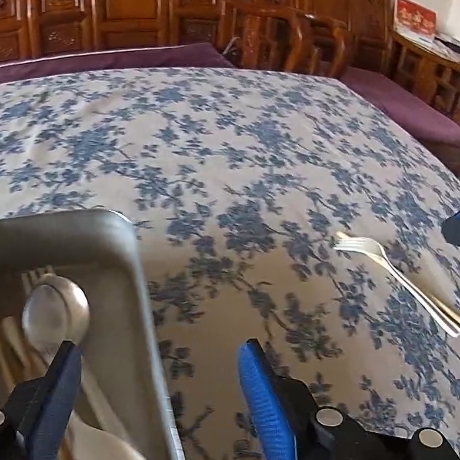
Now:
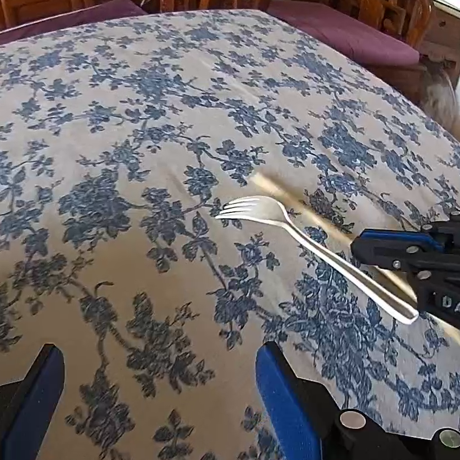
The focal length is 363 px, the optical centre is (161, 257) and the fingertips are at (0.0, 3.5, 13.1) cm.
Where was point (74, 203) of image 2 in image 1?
[230, 221]
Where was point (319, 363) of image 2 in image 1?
[402, 353]
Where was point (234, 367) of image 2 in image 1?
[353, 348]
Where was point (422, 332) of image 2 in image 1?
out of view
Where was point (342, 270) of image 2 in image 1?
[415, 294]
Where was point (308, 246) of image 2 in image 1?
[394, 275]
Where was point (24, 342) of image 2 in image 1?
[207, 317]
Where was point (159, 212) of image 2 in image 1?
[294, 239]
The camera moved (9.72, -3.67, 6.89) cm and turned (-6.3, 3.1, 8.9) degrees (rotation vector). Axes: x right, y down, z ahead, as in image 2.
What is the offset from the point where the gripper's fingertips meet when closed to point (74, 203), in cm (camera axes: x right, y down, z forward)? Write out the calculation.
Same point in image 1: (230, 221)
Lens distortion: small
Corrected for the turn = (230, 221) rotated by (6.3, -3.1, -8.9) degrees = (201, 172)
Disparity in x = 201 - 74 = 127 px
Pixels from centre = 201 - 161 = 40 px
Depth = (focal length × move right - pixels from centre × move ahead) / disparity = (363 × 9.72 - 40 × 6.89) / 127 = (3528.36 - 275.6) / 127 = 3252.76 / 127 = 25.6 cm
Right of the camera ≈ -6.3 cm
Down from the camera ≈ -3.9 cm
From the fingertips = (right, down, depth) - fingertips = (-6.3, -3.9, 25.6) - (0.0, 3.5, 13.1) = (-6.3, -7.4, 12.5) cm
Between the fingers? no
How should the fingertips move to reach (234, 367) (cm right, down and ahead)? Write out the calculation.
Same point in image 1: (353, 348)
Lens distortion: too large to triangulate
Estimated depth ≈ 17.6 cm
Right of the camera ≈ 3.7 cm
Down from the camera ≈ 5.6 cm
From the fingertips = (right, down, depth) - fingertips = (3.7, 5.6, 17.6) - (0.0, 3.5, 13.1) = (3.7, 2.1, 4.5) cm
Between the fingers? no
